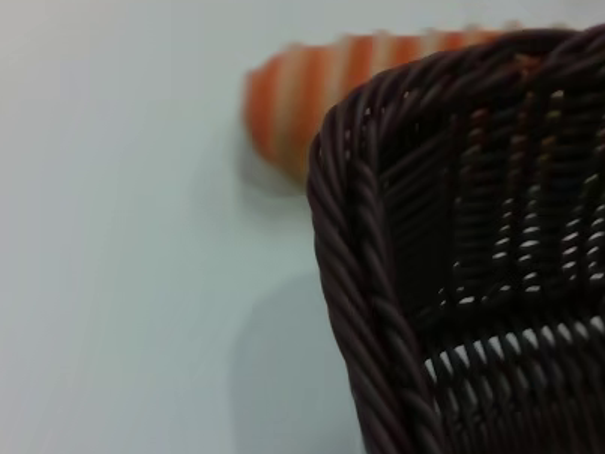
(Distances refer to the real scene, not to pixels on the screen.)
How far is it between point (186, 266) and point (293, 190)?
0.07 metres

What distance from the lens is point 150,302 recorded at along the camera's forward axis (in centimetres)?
40.2

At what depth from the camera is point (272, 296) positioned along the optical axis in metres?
0.41

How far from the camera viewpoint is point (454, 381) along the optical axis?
37.1cm

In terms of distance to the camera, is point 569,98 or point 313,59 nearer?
point 569,98

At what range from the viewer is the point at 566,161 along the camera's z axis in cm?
34.9

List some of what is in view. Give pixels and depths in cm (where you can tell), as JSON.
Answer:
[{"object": "bread", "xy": [322, 86], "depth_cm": 42.2}, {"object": "basket", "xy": [373, 254]}]

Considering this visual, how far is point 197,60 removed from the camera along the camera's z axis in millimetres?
482

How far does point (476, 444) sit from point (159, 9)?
0.29m

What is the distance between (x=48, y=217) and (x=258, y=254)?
3.91 inches

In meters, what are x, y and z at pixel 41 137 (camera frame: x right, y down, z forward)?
(-0.128, -0.044, 0.444)

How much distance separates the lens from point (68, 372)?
14.93 inches

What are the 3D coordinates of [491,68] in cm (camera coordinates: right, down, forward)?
(6.2, -5.2, 31.3)

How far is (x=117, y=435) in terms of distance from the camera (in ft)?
1.20

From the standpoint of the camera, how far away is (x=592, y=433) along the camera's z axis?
364 millimetres

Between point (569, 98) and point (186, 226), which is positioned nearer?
point (569, 98)
